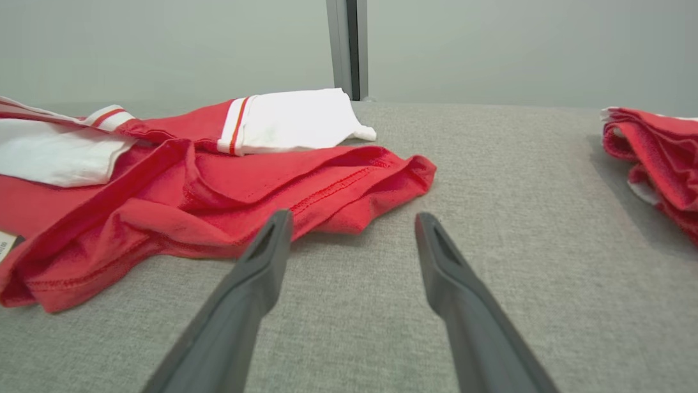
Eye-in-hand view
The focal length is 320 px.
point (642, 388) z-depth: 11.2cm.
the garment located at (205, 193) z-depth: 17.1cm.
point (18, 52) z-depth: 71.8cm.
